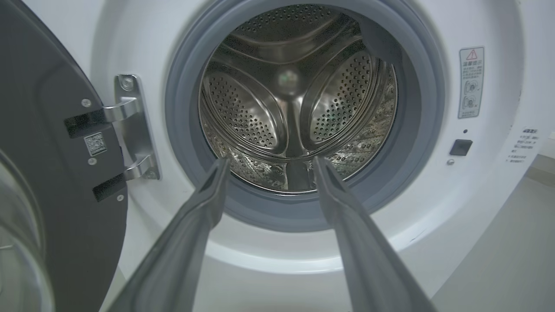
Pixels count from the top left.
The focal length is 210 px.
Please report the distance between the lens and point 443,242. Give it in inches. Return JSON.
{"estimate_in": 13.1}
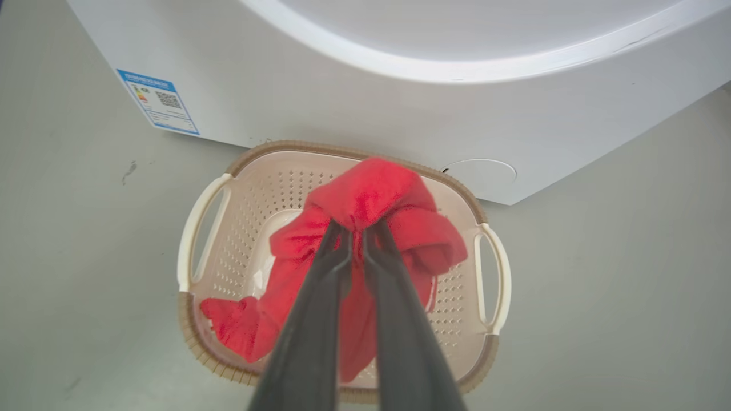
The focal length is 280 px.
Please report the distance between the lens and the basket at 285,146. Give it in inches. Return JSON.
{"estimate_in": 12.7}
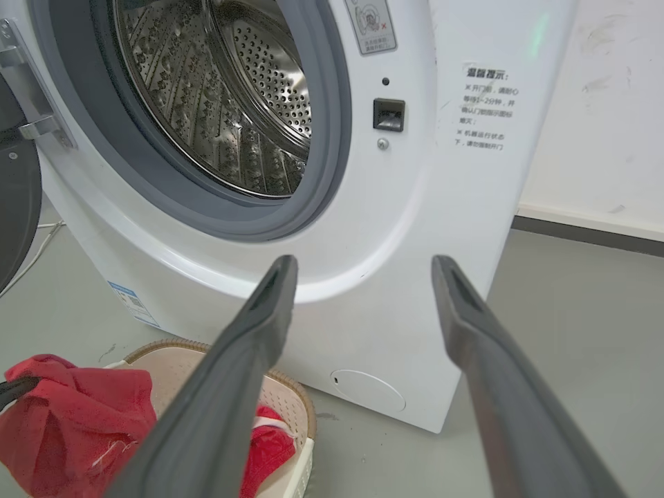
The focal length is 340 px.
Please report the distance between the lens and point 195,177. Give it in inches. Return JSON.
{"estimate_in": 19.1}
